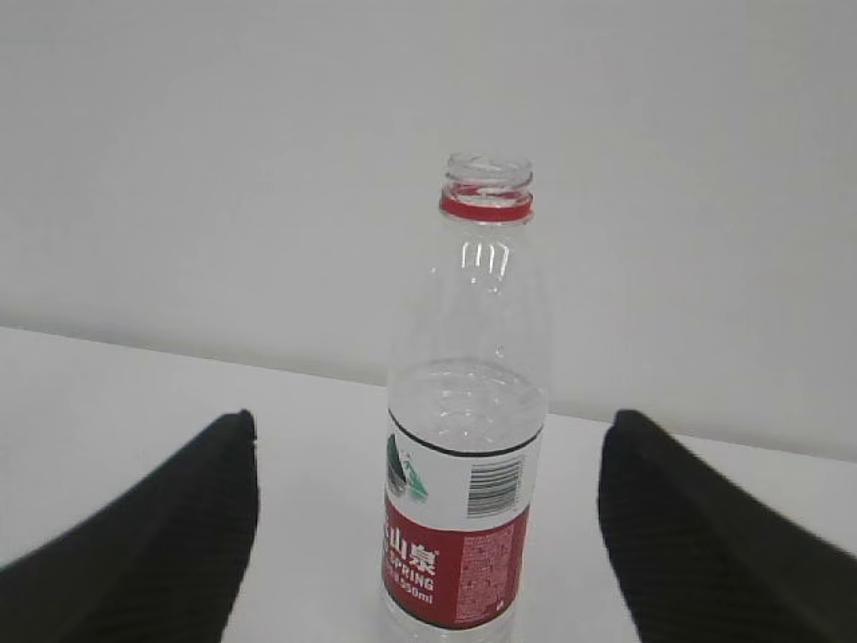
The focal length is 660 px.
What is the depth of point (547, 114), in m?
0.40
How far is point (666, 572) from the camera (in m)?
0.09
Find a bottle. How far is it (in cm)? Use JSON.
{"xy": [472, 348], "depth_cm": 22.7}
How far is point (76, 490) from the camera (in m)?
0.38
